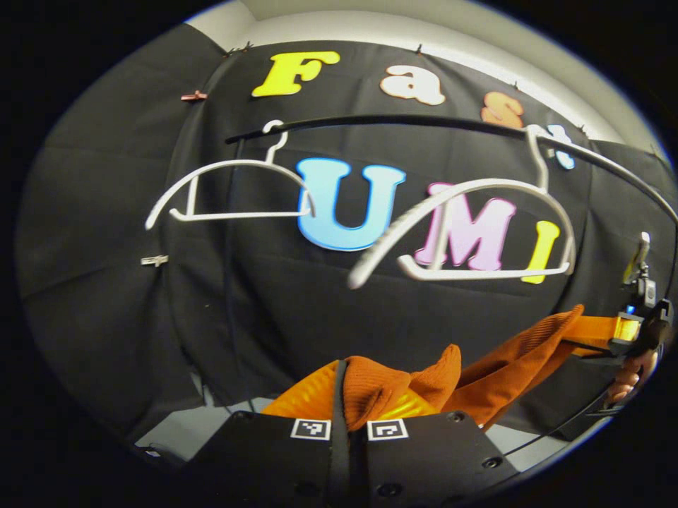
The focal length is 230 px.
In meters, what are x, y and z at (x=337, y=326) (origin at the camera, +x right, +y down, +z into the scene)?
(-0.006, 0.291, 0.764)

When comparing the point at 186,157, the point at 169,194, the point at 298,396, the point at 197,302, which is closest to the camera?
the point at 298,396

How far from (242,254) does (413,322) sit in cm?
66.1

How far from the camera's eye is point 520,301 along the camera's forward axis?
692mm

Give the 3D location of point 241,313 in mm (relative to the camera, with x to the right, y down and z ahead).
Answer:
(-382, 261, 797)

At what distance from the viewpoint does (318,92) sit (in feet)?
1.937

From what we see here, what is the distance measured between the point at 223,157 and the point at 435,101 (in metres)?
0.788

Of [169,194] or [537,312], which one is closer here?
[169,194]

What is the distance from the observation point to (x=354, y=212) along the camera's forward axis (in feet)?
2.288

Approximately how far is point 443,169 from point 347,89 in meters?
0.465

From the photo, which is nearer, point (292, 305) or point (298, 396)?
point (298, 396)

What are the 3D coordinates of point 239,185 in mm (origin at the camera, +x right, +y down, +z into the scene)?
(-337, -260, 676)

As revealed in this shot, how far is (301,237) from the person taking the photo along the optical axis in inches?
27.80

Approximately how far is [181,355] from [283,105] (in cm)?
125.9

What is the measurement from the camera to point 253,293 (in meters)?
0.771

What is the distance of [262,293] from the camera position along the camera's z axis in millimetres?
766

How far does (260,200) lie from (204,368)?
941mm

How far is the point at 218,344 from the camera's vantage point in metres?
0.833

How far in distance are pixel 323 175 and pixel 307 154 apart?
9.9 cm

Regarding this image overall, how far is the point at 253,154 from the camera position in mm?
659

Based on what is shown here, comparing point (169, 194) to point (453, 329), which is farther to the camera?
point (453, 329)

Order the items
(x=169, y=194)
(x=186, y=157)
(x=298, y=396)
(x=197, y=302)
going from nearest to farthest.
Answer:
1. (x=298, y=396)
2. (x=169, y=194)
3. (x=186, y=157)
4. (x=197, y=302)

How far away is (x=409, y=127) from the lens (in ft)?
2.012
